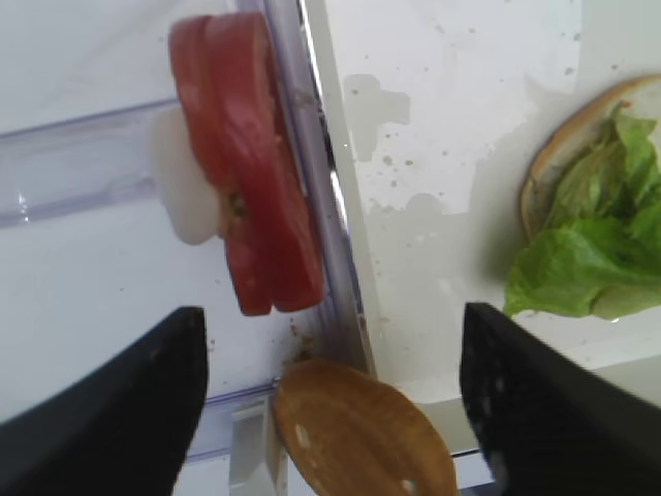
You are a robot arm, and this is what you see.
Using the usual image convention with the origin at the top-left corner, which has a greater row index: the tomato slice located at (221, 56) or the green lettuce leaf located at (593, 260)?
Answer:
The green lettuce leaf
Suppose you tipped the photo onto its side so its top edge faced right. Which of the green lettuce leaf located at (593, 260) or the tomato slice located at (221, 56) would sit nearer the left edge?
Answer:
The green lettuce leaf
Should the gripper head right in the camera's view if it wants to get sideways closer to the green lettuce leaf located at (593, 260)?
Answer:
Yes
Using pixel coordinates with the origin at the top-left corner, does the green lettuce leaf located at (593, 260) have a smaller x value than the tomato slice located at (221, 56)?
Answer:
No
